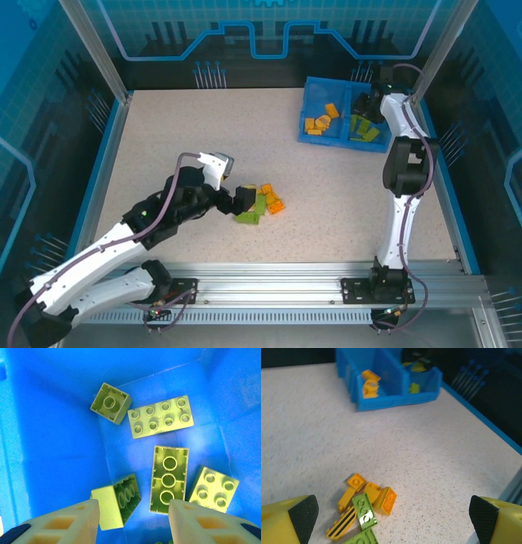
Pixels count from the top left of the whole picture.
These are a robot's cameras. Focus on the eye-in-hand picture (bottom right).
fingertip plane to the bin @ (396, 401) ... 17.3 in
